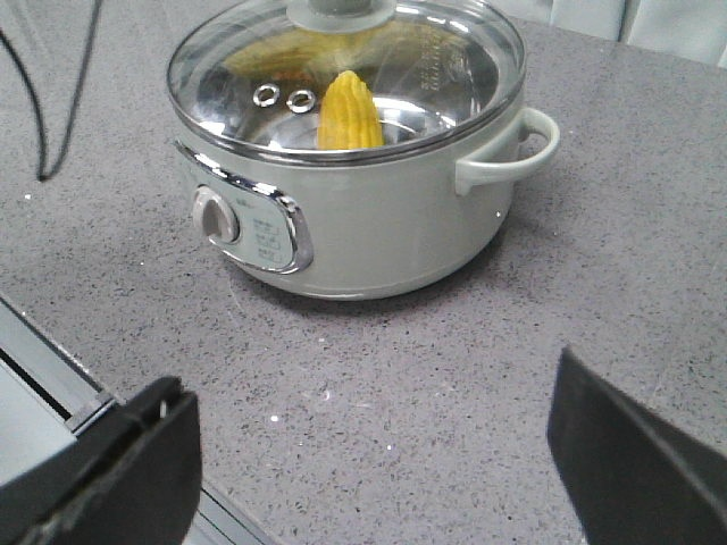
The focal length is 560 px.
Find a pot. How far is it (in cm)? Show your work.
Pixel: (365, 221)
Endpoints: (178, 149), (556, 149)
Size in the image = 556 − 178 = 378 px
Actual size ≈ 23.1 cm
Depth = focal length × actual size / size in the image = 560 × 23.1 / 378 = 34.2 cm
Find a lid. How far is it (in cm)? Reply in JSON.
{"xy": [448, 45], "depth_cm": 43.8}
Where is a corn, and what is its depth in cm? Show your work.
Pixel: (349, 125)
Endpoints: (320, 112), (375, 107)
Size in the image = √((375 − 320)² + (112 − 107)²) = 55 px
Actual size ≈ 4.2 cm
Depth = focal length × actual size / size in the image = 560 × 4.2 / 55 = 42.8 cm
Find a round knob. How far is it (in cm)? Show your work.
Pixel: (212, 216)
Endpoints: (194, 197), (235, 238)
Size in the image = √((235 − 194)² + (238 − 197)²) = 58 px
Actual size ≈ 3.7 cm
Depth = focal length × actual size / size in the image = 560 × 3.7 / 58 = 35.7 cm
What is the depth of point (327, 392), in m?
0.360
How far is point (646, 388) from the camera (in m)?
0.348
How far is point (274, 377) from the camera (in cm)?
36.9
